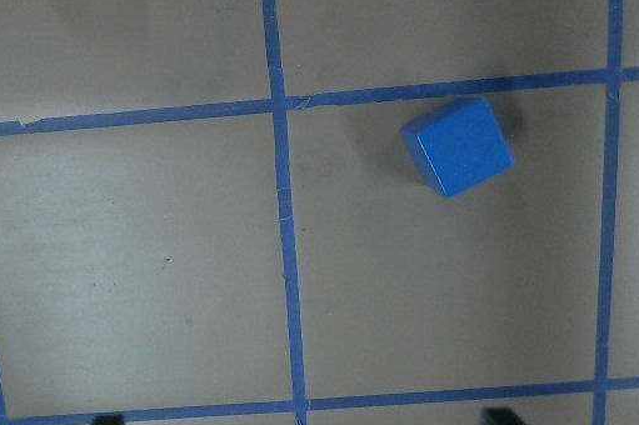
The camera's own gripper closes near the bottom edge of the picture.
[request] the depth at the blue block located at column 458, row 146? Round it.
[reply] About 0.37 meters
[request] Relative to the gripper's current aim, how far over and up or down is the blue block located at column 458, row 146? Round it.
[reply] 0.12 meters right, 0.08 meters up
